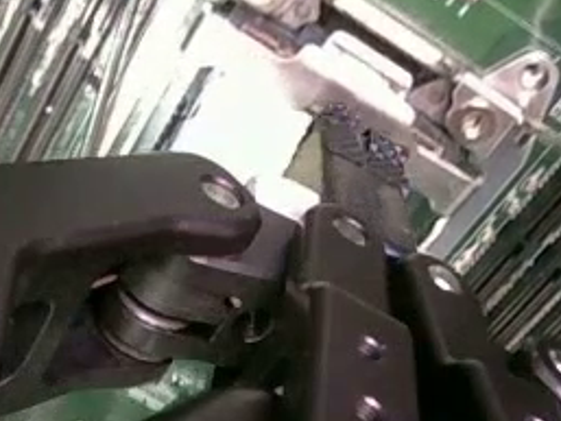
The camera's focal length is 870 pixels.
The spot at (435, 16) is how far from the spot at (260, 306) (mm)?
73 millimetres
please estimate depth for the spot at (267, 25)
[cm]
15.9 centimetres
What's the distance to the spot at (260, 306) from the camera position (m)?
0.114 metres
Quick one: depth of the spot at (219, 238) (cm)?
10.8 centimetres
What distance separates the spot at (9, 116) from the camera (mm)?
174 millimetres
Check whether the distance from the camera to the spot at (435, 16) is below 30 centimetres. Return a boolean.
true
